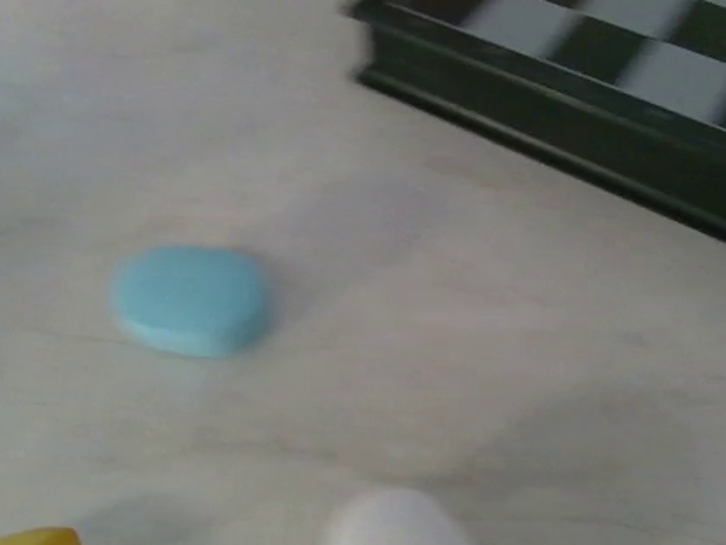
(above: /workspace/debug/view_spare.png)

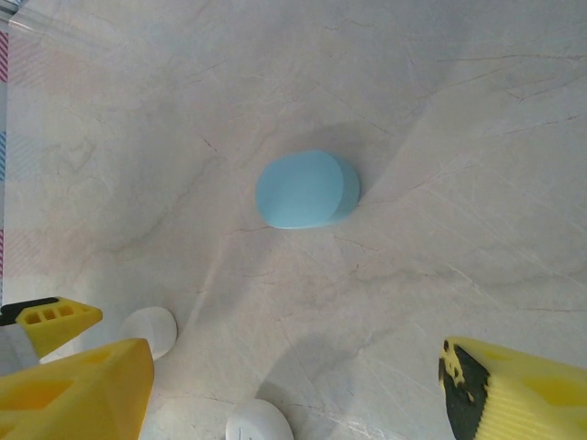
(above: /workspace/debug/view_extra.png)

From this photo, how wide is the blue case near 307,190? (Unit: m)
0.041 metres

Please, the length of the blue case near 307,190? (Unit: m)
0.062 metres

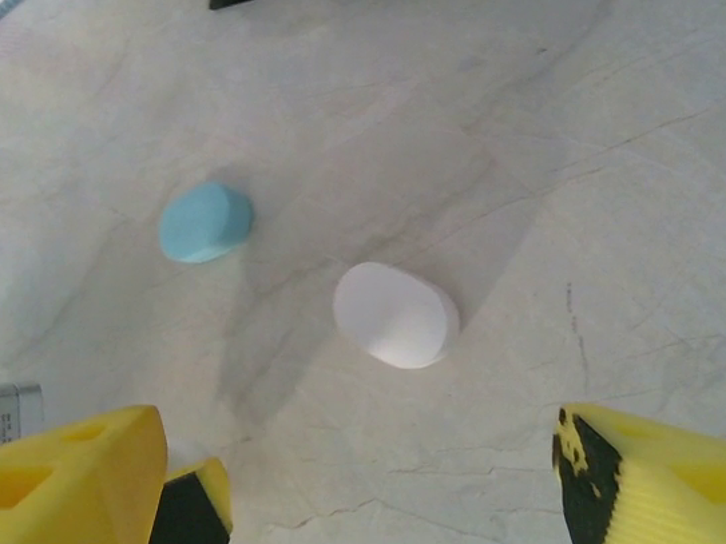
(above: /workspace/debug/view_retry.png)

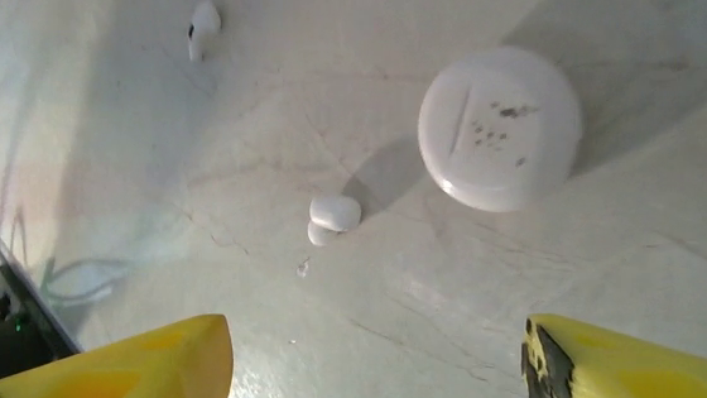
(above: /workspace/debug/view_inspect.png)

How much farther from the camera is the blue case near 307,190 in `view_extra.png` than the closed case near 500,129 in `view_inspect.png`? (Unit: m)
0.050 metres

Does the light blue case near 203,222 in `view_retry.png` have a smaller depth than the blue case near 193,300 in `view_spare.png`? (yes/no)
no

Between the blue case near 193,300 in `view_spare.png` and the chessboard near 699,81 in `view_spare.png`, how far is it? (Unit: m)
0.231 metres

